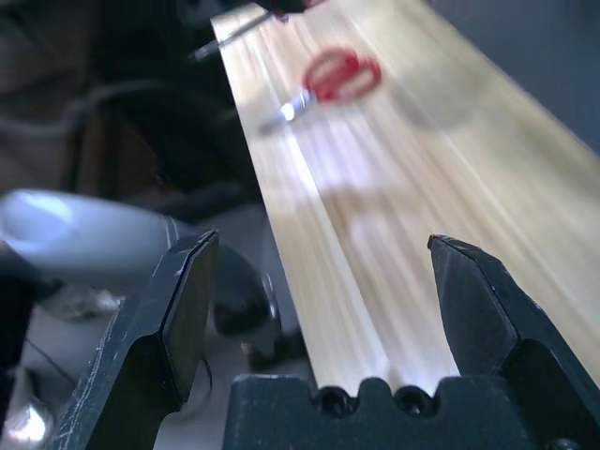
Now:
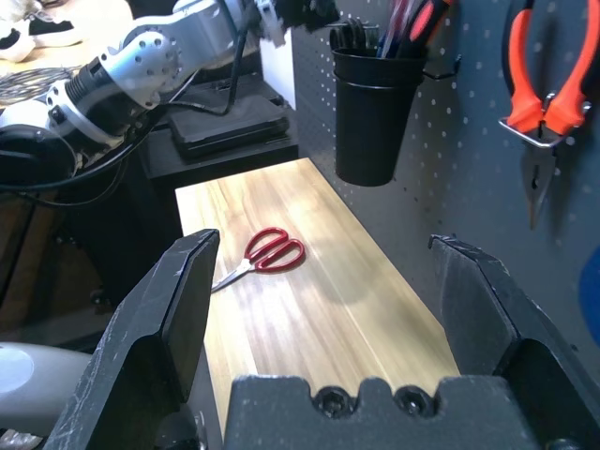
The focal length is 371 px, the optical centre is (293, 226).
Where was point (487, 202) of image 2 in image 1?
out of view
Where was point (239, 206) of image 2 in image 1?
[290, 29]
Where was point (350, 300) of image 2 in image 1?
[447, 125]
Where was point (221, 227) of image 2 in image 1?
[270, 56]
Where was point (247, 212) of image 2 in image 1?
[301, 34]
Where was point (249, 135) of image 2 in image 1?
out of view
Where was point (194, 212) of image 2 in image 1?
[238, 47]
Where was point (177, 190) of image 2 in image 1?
[214, 22]
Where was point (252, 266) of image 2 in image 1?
[313, 98]
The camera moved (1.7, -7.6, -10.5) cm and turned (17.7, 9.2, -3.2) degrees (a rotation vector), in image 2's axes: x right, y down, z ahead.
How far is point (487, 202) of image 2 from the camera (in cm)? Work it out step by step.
In image 1: out of view, so can't triangulate
Depth ≈ 34.0 cm
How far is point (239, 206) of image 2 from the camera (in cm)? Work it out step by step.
In image 1: (290, 29)
Lens distortion: small
With the camera's turn undone = (290, 29) rotated by (-17.7, -9.2, 3.2) degrees = (240, 156)
Disparity in y = 156 − 206 = -50 px
Pixels from centre = 156 − 226 = -70 px
Depth = (focal length × move down − pixels from centre × move ahead) / disparity = (371 × (-7.6) − (-70) × (-10.5)) / (-50) = (-2819.6 − 735) / (-50) = -3554.6 / (-50) = 71.1 cm
